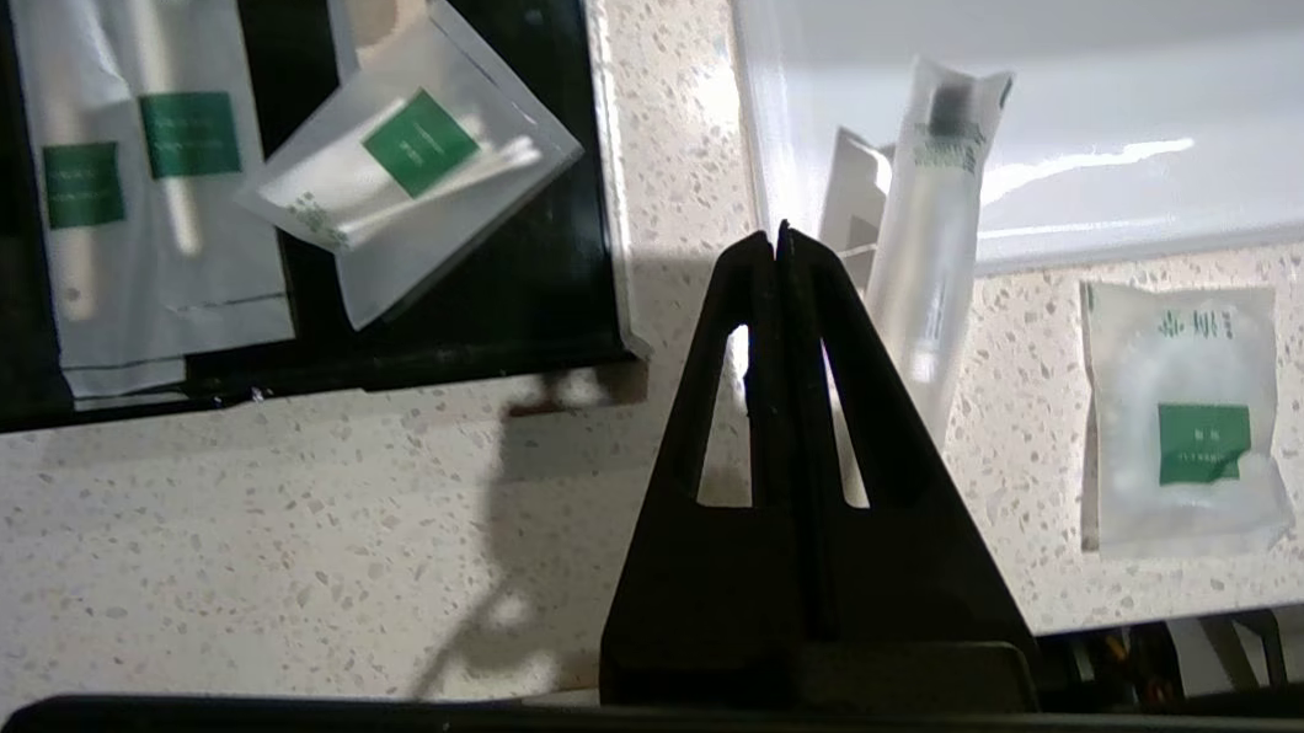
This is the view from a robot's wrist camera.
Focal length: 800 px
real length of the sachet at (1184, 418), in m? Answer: 0.090 meters.
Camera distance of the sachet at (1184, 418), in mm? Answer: 264 millimeters.
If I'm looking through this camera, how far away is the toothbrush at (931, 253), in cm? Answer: 27.6 centimeters.
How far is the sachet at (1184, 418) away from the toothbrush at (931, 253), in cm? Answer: 9.9 centimeters.
